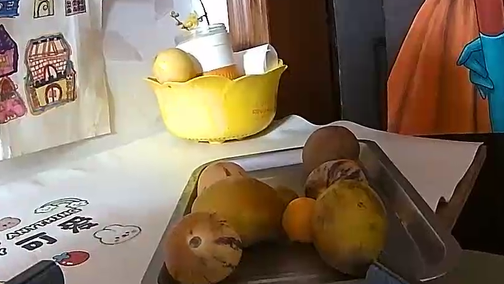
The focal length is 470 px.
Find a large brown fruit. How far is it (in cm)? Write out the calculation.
Pixel: (328, 142)
Edge pixels: (302, 154), (356, 138)
Apparent span = √((356 − 302)² + (154 − 138)²) = 56 px
Physical span ≈ 5.6 cm
Depth = focal length × physical span / apparent span = 470 × 5.6 / 56 = 47.0 cm
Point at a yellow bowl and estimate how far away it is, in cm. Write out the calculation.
Pixel: (203, 109)
Edge pixels: (160, 112), (276, 98)
Apparent span = √((276 − 160)² + (112 − 98)²) = 117 px
Physical span ≈ 16.4 cm
Depth = focal length × physical span / apparent span = 470 × 16.4 / 117 = 65.9 cm
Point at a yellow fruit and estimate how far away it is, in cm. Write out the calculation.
Pixel: (172, 66)
Edge pixels: (153, 66), (198, 64)
Apparent span = √((198 − 153)² + (66 − 64)²) = 45 px
Physical span ≈ 6.1 cm
Depth = focal length × physical span / apparent span = 470 × 6.1 / 45 = 63.7 cm
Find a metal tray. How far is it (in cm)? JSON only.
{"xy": [422, 250], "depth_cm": 28.8}
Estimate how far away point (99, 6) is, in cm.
64.9
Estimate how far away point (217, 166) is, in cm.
41.0
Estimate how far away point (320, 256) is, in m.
0.316
